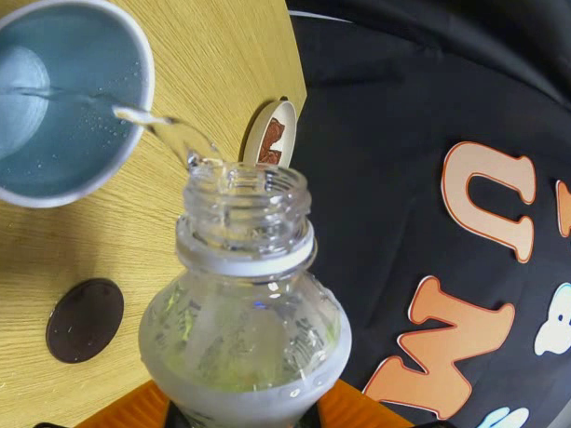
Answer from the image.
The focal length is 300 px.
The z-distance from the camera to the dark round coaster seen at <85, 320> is 8.7 inches.
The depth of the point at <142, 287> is 12.7 inches.
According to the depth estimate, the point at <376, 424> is 3.0 inches from the camera.
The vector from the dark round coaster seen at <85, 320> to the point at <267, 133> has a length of 15.5 inches.
